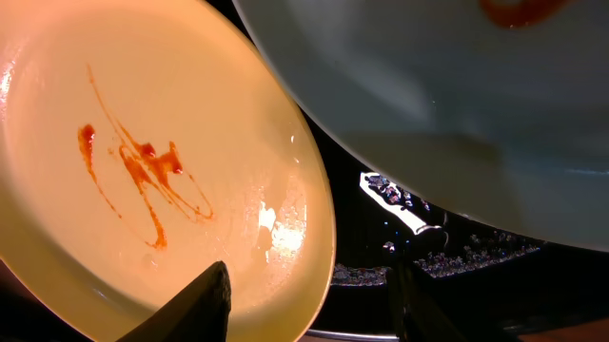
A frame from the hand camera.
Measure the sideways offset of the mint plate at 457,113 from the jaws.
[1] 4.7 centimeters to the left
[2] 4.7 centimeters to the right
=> [2]
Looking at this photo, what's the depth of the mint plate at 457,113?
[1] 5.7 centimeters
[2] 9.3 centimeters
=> [2]
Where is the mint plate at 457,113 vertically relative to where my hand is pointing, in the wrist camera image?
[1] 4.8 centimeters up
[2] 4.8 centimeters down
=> [1]
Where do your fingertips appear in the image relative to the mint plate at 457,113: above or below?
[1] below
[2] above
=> [1]
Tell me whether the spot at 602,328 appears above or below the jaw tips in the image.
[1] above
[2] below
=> [2]
